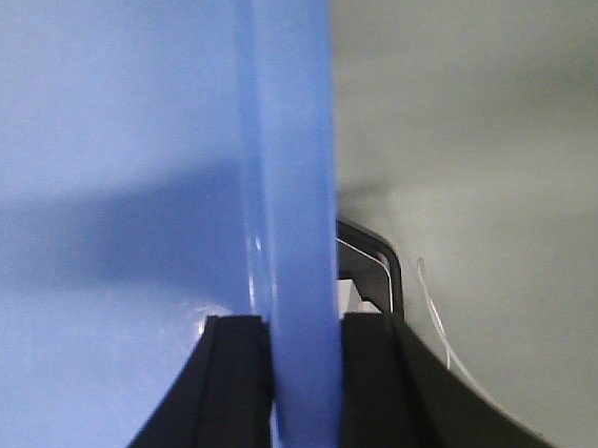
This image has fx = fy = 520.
**Question:** Please report the distance between the lens and the point at <546, 300>. No need to be exact. Tell me briefly.
**Answer:** Its depth is about 1.02 m.

**Question:** Next: the point at <323, 85> or the point at <474, 79>, which is closer to the camera? Tell me briefly.
**Answer:** It's the point at <323, 85>.

**Question:** Estimate the true distance between the blue tray seen at <98, 131> and the point at <2, 192>. No need to be exact. Tell me briefly.
**Answer:** I get 0.04 m.

**Question:** What is the distance between the point at <323, 85> and the point at <68, 201>, measured point to point? No need to be exact. Tell me briefly.
**Answer:** About 0.10 m.

**Question:** When you look at this photo, can you tell me which of the two, the point at <225, 41> or the point at <529, 310>, is positioned farther away from the camera that took it? Tell me briefly.
**Answer:** The point at <529, 310>, by depth.

**Question:** Please report the distance between the lens and the blue tray seen at <98, 131>. No need to be exact. Tell me briefly.
**Answer:** The camera is 0.16 m from the blue tray seen at <98, 131>.

**Question:** Give the depth of the point at <68, 201> relative to the camera. No need to be exact. Tell me briefly.
**Answer:** Roughly 0.16 m from the viewpoint.

